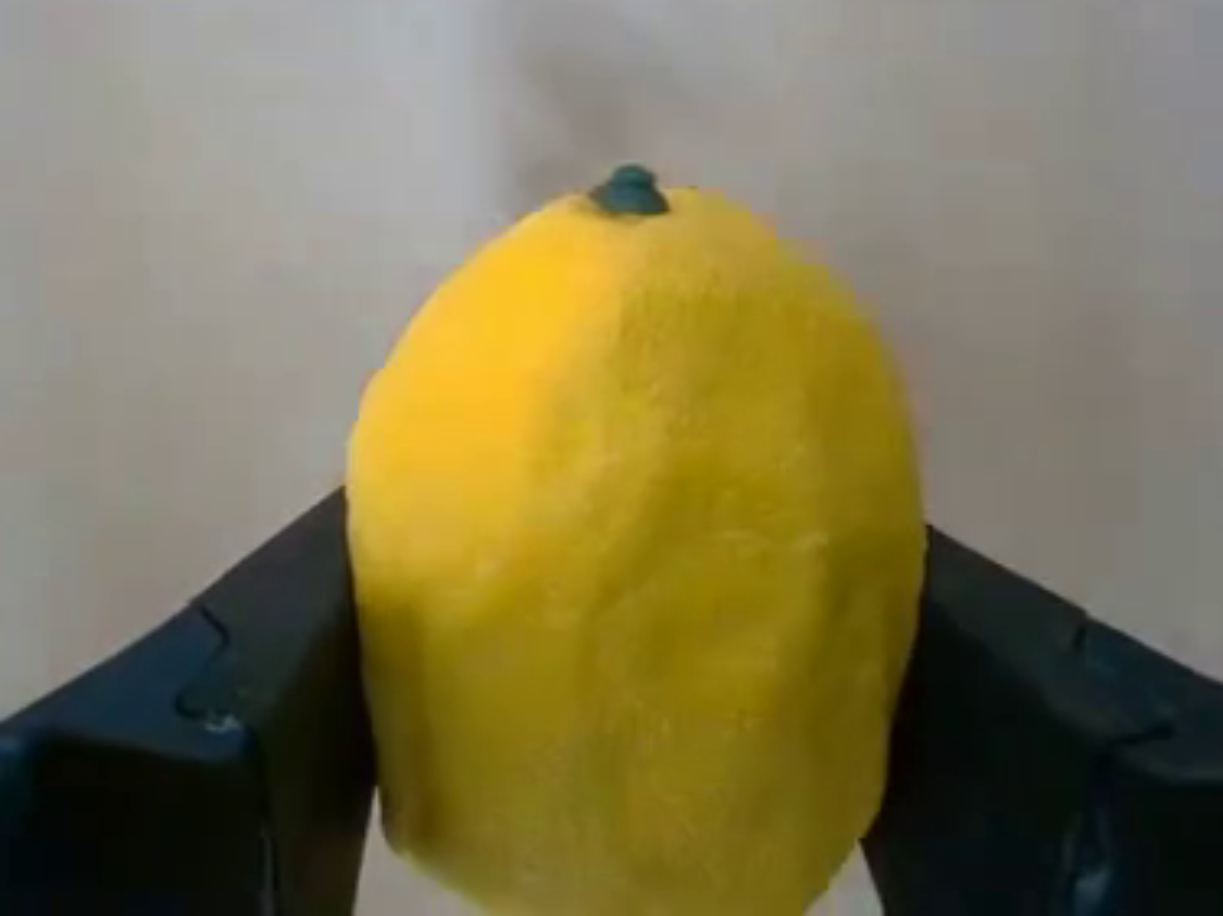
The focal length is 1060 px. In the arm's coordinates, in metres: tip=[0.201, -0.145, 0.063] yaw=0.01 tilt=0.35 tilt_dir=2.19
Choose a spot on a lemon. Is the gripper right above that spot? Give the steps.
Lemon: pixel (634, 542)
Spot straight below the gripper: (570, 522)
Gap right in the picture ≈ 0.009 m
Gap up in the picture ≈ 0.010 m
Picture right, in the arm's axes = (cos(yaw), sin(yaw)) = (cos(0.01), sin(0.01)) = (1.000, 0.010)
Picture up, in the arm's axes = (-sin(yaw), cos(yaw)) = (-0.010, 1.000)
Move = gap right × picture right + gap up × picture up = 0.009 × (1.000, 0.010) + 0.010 × (-0.010, 1.000) = (0.009, 0.010) m
Goal = tip + move = (0.201, -0.145) + (0.009, 0.010) = (0.210, -0.135) m
Distance to move = √(0.009² + 0.010²) = 0.013 m
Lined up (within 0.02 m)? 0.013 < 0.02, so yes
